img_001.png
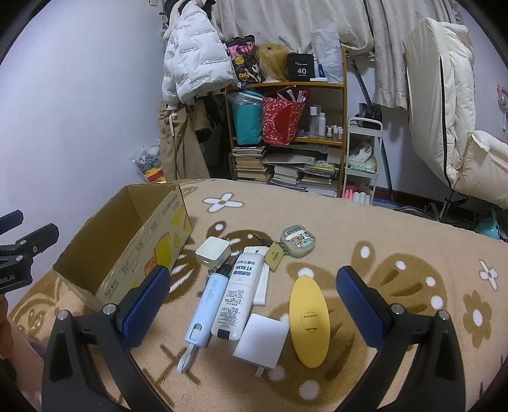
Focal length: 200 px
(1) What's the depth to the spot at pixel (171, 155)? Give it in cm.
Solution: It's 111 centimetres away.
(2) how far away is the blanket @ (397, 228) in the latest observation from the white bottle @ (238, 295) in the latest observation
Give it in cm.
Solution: Estimated: 36 centimetres.
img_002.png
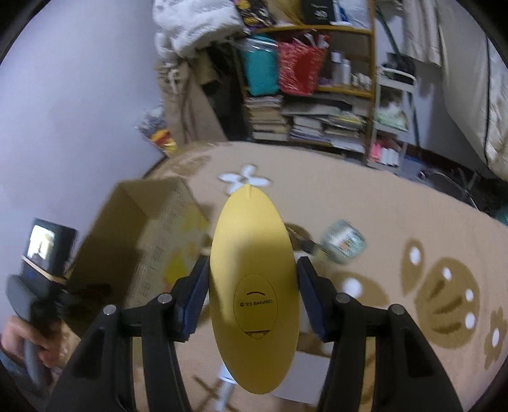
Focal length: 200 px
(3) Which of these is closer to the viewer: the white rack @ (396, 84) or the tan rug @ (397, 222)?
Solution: the tan rug
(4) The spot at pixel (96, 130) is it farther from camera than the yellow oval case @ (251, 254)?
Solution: Yep
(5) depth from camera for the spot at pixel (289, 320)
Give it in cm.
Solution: 10 centimetres, roughly.
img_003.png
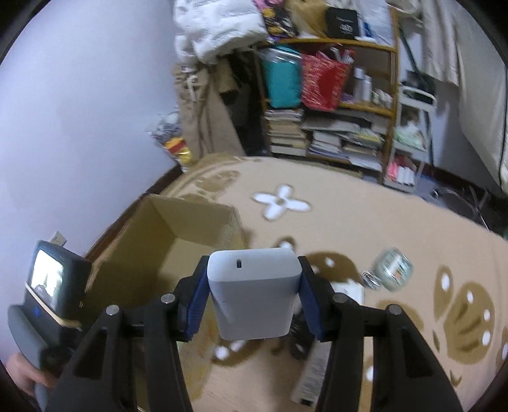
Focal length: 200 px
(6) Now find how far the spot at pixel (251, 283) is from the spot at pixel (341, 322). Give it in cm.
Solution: 5 centimetres or so.
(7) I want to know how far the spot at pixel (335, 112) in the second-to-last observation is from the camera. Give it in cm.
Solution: Somewhere near 84 centimetres.
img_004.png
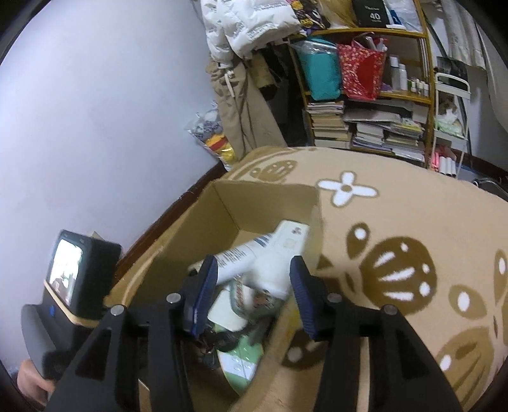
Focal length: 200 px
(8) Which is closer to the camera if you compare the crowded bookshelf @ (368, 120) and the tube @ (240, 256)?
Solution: The tube is nearer.
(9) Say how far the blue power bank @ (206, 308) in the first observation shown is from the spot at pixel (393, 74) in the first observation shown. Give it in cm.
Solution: Straight line: 128 centimetres.
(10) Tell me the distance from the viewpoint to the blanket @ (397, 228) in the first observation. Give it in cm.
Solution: About 34 centimetres from the camera.
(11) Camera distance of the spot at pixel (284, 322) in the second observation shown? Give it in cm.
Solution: Roughly 10 centimetres from the viewpoint.
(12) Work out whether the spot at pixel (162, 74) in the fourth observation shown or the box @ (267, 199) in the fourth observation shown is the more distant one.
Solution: The more distant is the spot at pixel (162, 74) in the fourth observation shown.
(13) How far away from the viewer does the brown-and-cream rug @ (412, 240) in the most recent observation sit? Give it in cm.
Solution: About 21 centimetres from the camera.
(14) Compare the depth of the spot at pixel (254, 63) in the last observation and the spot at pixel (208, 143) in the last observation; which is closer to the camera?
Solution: The spot at pixel (254, 63) in the last observation, it seems.
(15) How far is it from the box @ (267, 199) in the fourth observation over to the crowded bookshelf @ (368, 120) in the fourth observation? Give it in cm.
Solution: Somewhere around 88 centimetres.
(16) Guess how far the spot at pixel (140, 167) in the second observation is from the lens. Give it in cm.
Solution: That's 112 centimetres.
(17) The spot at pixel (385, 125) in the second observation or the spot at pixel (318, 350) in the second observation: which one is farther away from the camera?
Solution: The spot at pixel (385, 125) in the second observation is the farther one.
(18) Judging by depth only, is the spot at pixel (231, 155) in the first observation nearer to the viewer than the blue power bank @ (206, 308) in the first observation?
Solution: Nope
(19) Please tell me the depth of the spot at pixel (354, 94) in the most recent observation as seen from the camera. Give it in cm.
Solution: It's about 65 centimetres away.
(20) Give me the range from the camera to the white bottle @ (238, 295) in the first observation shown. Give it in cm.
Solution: Somewhere near 24 centimetres.
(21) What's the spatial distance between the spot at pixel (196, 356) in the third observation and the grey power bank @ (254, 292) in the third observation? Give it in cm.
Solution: That's roughly 13 centimetres.
